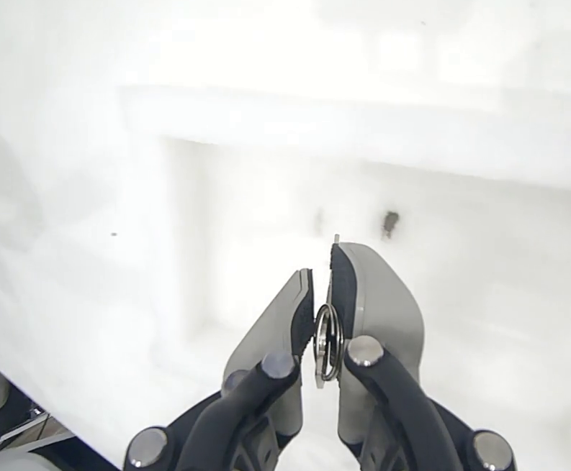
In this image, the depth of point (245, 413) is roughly 73 millimeters.
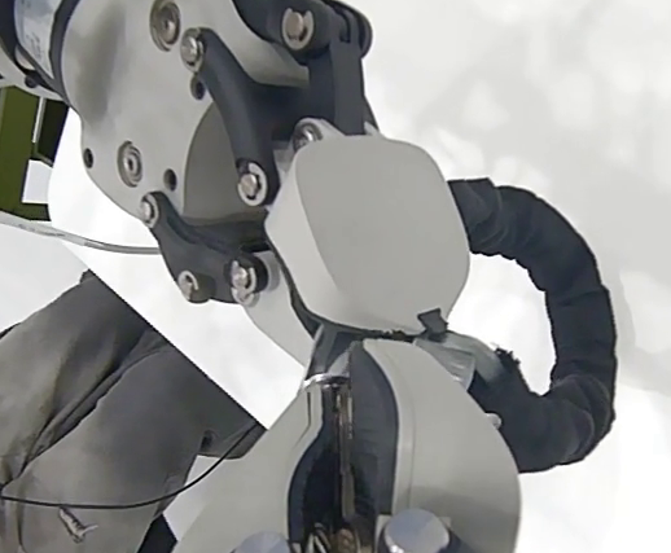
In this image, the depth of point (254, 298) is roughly 170 millimeters.
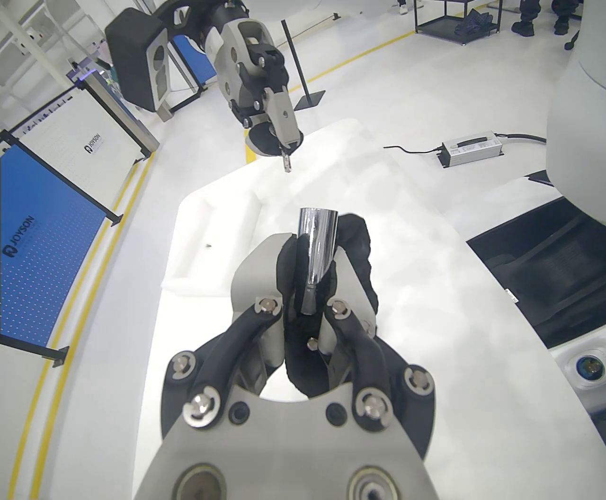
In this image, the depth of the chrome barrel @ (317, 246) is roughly 104 millimeters.
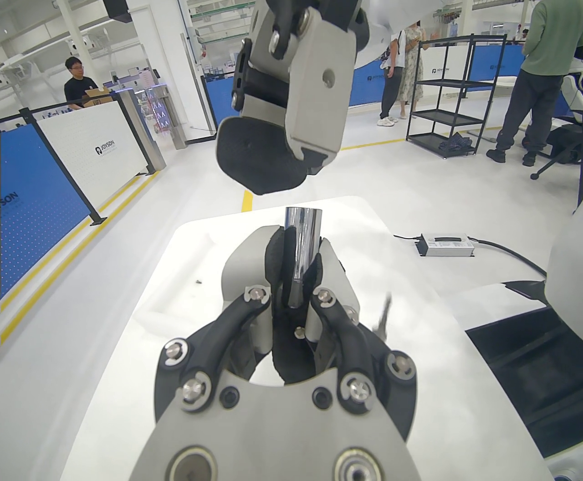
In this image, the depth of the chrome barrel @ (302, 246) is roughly 101 millimeters.
